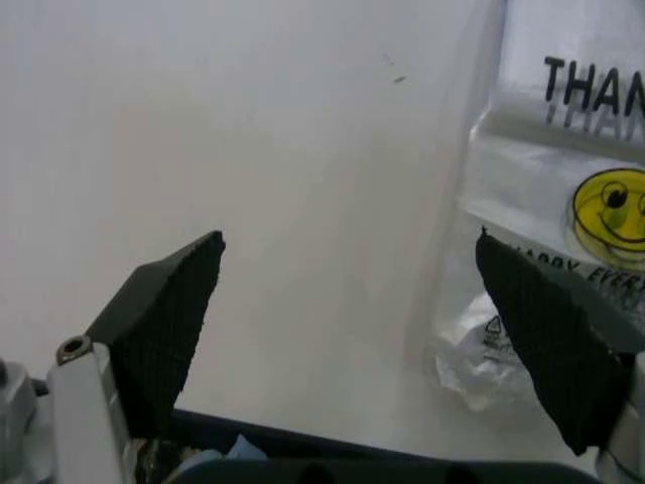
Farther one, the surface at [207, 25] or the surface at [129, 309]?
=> The surface at [207, 25]
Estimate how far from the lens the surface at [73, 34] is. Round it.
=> 0.34 m
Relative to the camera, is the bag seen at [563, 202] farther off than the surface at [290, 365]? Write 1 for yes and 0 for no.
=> 0
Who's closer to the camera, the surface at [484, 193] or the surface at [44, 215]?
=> The surface at [484, 193]
